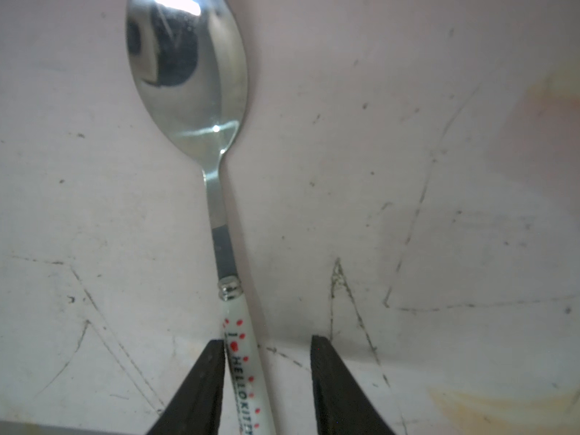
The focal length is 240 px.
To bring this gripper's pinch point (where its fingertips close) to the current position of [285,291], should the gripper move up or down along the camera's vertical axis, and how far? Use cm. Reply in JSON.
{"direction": "up", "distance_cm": 2.1}

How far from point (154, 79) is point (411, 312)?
12.4 centimetres

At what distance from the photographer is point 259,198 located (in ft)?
0.300

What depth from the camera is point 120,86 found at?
8.2 centimetres

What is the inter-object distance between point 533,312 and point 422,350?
0.042m

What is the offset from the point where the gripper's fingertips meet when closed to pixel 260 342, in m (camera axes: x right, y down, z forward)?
(-0.003, 0.000, 0.008)

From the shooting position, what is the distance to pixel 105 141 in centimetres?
8.5

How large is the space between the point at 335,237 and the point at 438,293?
44mm

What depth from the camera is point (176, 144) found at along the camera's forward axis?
8.4 centimetres

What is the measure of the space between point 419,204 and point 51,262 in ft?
0.489

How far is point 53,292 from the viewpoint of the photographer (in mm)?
96

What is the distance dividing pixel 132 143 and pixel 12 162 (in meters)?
0.052

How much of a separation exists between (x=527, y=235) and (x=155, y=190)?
13.8 centimetres

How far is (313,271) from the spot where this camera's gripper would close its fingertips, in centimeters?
3.5

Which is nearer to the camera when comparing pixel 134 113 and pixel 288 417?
pixel 134 113

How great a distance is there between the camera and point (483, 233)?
0.315 feet

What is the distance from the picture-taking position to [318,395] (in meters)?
0.088

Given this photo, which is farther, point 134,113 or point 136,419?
point 136,419

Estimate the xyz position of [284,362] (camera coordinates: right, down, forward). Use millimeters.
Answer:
(-3, 57, 105)

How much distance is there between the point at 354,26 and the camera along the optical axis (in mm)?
82

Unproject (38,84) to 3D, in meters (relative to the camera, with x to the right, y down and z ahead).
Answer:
(-0.094, -0.046, 0.081)

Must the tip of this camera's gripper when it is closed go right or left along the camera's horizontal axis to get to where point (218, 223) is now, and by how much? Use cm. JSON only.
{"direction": "left", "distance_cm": 1.8}

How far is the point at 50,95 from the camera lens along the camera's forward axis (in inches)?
3.21

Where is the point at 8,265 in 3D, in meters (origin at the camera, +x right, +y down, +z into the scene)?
(-0.121, 0.019, 0.093)
